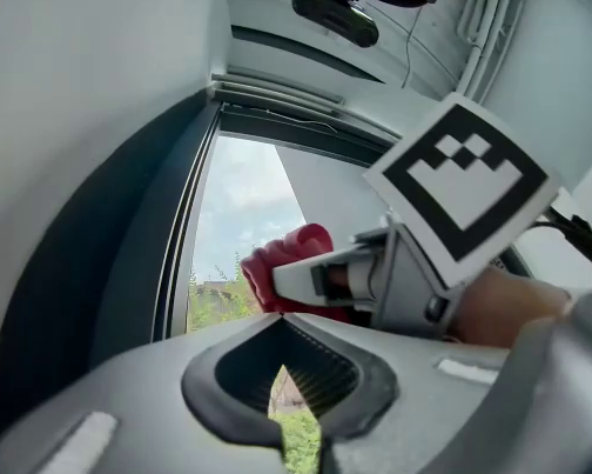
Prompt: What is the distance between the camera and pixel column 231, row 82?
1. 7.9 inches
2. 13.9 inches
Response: 2

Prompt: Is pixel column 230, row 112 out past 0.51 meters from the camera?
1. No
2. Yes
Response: 1

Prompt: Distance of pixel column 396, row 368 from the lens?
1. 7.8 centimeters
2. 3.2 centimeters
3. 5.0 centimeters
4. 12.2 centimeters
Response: 3

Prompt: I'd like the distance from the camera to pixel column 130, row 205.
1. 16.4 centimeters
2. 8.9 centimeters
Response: 2

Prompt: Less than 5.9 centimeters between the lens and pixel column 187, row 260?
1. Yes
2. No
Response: 2

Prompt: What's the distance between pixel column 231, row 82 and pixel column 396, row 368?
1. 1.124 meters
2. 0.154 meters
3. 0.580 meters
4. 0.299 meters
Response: 3

